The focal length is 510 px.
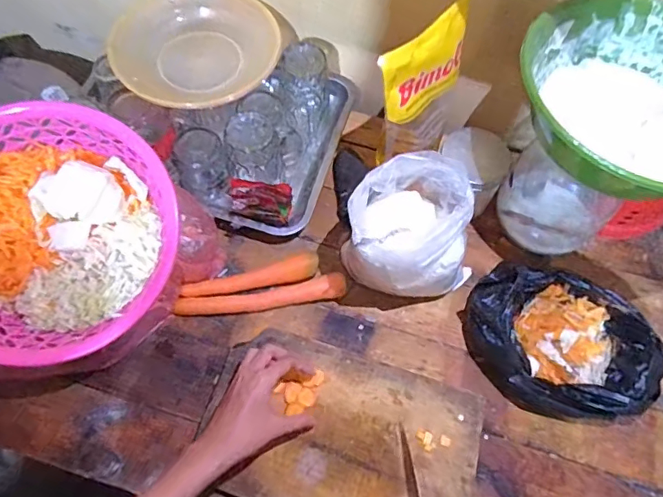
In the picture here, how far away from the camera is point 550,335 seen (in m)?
0.641

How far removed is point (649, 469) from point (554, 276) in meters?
0.236

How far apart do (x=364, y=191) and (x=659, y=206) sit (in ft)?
1.379

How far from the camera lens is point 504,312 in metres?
0.590

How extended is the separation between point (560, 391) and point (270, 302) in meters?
0.355

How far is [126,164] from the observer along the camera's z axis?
0.585 meters

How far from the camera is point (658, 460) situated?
0.601 m

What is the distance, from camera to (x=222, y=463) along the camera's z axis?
487 mm

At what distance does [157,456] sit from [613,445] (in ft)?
1.703

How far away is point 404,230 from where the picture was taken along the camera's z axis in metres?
0.627

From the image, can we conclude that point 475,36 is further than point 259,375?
Yes

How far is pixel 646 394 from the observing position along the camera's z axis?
1.917 ft

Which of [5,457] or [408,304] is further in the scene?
[5,457]

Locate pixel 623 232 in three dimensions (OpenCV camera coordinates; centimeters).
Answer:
(41.1, -2.4, 71.4)

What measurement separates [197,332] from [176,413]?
0.309ft

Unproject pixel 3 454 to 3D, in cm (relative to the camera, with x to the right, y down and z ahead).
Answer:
(-74.5, 46.6, 121.8)

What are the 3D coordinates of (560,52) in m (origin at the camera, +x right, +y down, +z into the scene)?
(0.256, -0.218, 0.551)

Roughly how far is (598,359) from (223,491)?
0.464 meters

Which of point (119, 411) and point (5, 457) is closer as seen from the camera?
point (119, 411)

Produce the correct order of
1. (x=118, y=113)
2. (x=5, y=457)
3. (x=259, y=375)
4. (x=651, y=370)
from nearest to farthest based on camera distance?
(x=259, y=375)
(x=651, y=370)
(x=118, y=113)
(x=5, y=457)

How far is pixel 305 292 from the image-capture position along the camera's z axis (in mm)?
654

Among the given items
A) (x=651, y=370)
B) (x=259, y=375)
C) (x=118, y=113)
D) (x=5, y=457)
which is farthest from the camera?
(x=5, y=457)

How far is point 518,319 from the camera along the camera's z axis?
0.650 m
